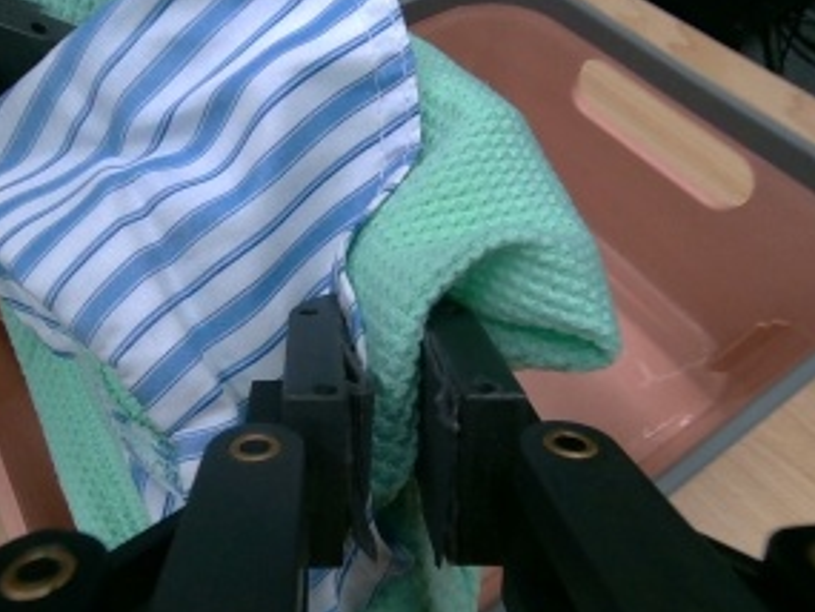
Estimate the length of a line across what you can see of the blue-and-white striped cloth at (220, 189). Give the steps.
Real size: about 5.7 cm
Edges: (78, 28), (313, 294)
Size in pixels = sqrt((313 - 78)^2 + (294 - 28)^2) = 355 px
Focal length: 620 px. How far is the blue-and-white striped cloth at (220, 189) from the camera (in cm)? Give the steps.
Depth = focal length * real size / size in pixels = 620 * 5.7 / 355 = 10.0 cm
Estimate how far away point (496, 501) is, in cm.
7.4
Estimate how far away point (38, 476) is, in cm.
21.2
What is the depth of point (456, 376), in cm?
7.5
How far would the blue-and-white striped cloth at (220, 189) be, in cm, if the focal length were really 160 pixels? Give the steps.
Depth = focal length * real size / size in pixels = 160 * 5.7 / 355 = 2.6 cm
